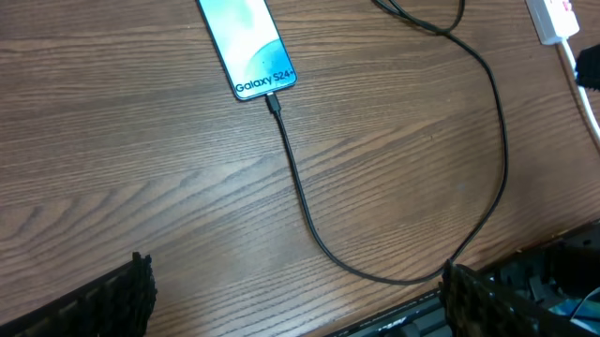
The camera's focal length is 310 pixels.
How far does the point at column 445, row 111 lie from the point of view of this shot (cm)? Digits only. 41.3
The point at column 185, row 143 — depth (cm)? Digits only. 31.4
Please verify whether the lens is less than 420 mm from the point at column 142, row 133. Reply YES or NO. YES
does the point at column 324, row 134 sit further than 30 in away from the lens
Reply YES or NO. NO
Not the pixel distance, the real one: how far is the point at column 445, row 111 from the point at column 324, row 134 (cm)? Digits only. 18.2
